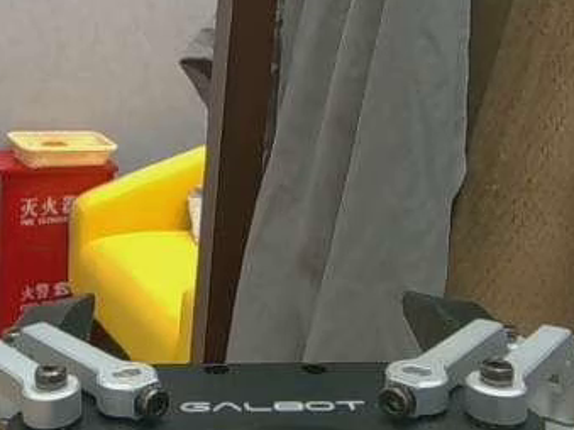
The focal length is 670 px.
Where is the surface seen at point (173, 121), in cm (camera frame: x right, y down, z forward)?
(-37.8, -31.3, 218.4)

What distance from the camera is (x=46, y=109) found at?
1.934 meters

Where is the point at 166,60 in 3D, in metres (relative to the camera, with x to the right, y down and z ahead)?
(-0.392, -0.507, 2.123)

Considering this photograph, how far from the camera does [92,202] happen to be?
1768 mm

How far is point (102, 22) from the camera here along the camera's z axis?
6.422ft

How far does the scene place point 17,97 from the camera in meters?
1.875

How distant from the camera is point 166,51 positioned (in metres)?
2.112

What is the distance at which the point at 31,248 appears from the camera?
180.6cm

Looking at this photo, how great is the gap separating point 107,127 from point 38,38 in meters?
0.351

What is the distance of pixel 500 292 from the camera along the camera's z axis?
0.308 meters

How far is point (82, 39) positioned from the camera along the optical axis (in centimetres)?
193.6

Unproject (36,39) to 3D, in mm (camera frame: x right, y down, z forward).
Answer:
(-733, -513, 1857)

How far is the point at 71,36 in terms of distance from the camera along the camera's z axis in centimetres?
191.5
